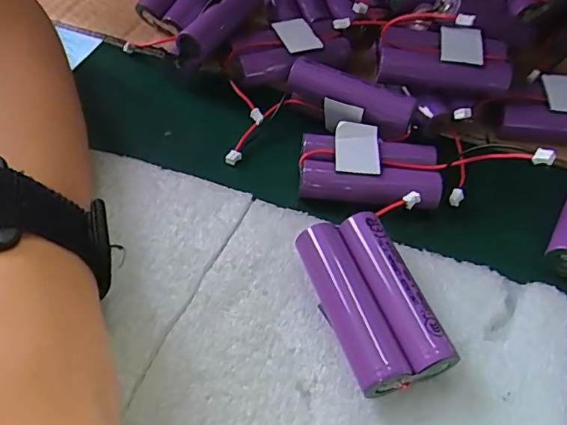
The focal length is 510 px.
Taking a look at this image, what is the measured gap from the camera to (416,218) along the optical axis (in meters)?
0.244

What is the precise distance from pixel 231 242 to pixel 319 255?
0.040m

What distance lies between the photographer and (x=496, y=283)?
0.704ft

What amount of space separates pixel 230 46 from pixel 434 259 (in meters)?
0.164

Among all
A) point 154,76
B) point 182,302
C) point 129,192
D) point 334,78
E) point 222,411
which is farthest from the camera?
point 154,76

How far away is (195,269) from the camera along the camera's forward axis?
20.8cm

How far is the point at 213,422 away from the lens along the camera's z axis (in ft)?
0.567

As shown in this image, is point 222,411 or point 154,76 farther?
point 154,76

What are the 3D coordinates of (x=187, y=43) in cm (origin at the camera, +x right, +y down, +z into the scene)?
(-5.0, -8.8, 26.7)

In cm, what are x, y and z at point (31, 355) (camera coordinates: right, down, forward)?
(-6.3, 3.6, 12.9)

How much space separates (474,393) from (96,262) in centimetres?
13.9

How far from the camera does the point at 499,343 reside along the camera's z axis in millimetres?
198

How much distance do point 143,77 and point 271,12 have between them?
0.297 feet

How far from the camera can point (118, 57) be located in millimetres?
316

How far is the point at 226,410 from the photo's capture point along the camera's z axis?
17.5cm

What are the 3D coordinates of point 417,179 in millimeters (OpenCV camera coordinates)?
(64, -16, 244)

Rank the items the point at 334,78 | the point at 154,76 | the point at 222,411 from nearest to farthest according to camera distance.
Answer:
the point at 222,411 → the point at 334,78 → the point at 154,76

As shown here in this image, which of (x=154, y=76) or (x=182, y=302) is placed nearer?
(x=182, y=302)

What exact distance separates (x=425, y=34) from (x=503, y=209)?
0.101 m

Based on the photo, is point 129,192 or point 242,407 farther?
point 129,192

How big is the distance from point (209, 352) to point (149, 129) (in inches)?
5.39

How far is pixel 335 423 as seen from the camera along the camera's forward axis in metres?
0.175

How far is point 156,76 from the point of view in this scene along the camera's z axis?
303 mm
